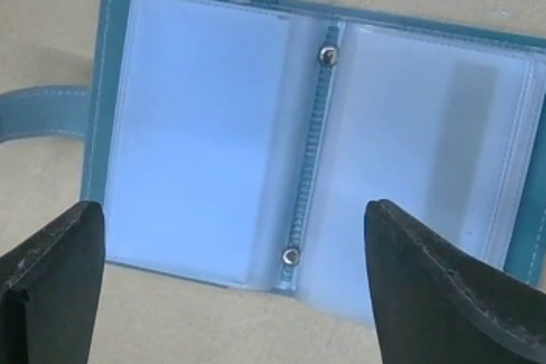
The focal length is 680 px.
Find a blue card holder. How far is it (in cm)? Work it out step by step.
Position in the image: (269, 111)
Endpoints: (248, 288), (295, 0)
Size in the image = sqrt((295 - 248)^2 + (288 - 0)^2) = 292 px
Real size ≈ 10.0 cm
Distance from the camera = focal length * real size / size in the image = 680 * 10.0 / 292 = 23.3 cm
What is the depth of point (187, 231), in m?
0.237
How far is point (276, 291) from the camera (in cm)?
24.2
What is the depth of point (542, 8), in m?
0.205
